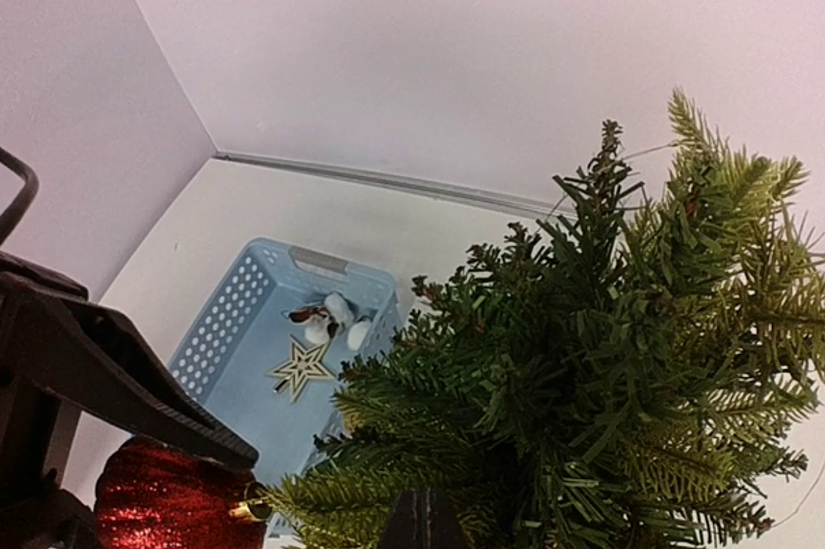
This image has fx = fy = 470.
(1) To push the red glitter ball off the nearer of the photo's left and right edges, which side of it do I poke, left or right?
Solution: right
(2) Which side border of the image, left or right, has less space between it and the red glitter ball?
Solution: left
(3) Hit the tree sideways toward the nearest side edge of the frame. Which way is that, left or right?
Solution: right
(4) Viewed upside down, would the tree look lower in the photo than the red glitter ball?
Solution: yes
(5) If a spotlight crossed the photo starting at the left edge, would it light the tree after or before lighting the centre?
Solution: after
